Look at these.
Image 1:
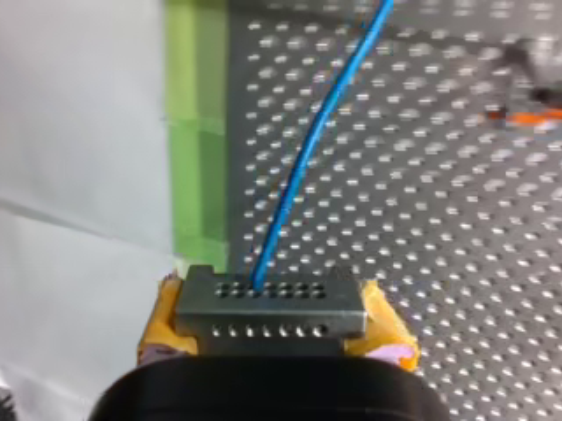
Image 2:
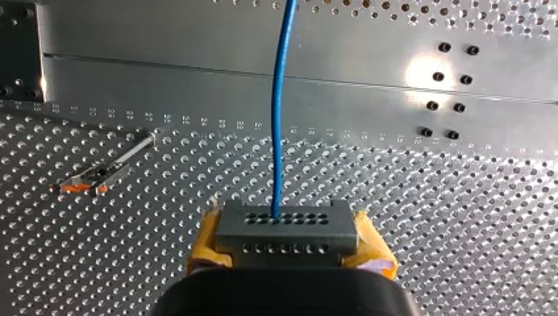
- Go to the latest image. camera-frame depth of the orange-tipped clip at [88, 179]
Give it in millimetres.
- ~303 mm
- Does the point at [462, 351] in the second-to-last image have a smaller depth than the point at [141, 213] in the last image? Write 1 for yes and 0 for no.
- 1
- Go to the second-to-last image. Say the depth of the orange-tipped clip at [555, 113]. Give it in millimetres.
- ~322 mm
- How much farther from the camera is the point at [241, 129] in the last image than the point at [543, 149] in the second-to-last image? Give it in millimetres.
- 108 mm
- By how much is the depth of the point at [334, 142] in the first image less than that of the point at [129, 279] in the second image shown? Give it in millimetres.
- 122 mm
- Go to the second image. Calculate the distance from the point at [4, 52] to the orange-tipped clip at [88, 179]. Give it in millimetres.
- ~219 mm
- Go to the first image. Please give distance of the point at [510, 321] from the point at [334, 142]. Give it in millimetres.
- ~178 mm
